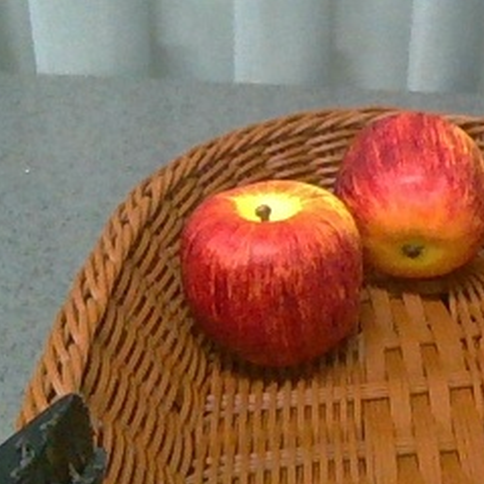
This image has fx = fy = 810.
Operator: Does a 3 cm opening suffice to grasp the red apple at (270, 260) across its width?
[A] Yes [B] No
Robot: B
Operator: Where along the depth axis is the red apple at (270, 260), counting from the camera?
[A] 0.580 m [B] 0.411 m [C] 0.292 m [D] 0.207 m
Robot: C
